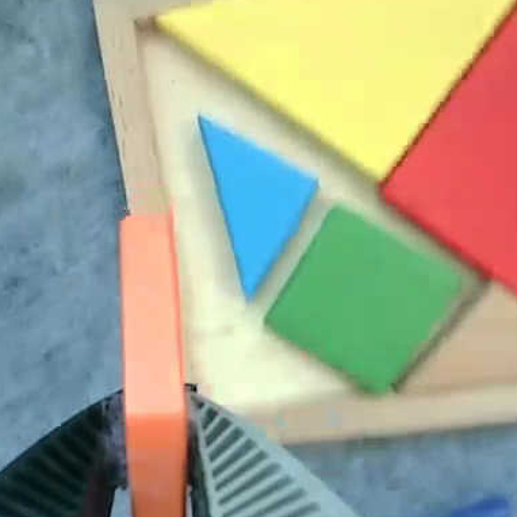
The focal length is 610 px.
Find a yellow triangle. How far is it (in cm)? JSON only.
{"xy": [360, 66], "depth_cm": 14.6}
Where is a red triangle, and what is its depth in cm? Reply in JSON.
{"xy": [498, 176], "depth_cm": 14.4}
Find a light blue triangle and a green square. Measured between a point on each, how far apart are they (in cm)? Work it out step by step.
Light blue triangle: pixel (264, 192), depth ≈ 15.5 cm
Green square: pixel (363, 301), depth ≈ 15.3 cm
Offset across the image ≈ 3.7 cm
Depth offset = 15.5 - 15.3 = 0.2 cm
Straight-line distance = √(offset across the image² + depth offset²) = √(3.7² + 0.2²) = 3.7 cm
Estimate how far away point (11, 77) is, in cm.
17.0
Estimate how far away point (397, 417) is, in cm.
16.0
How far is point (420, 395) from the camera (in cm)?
16.1
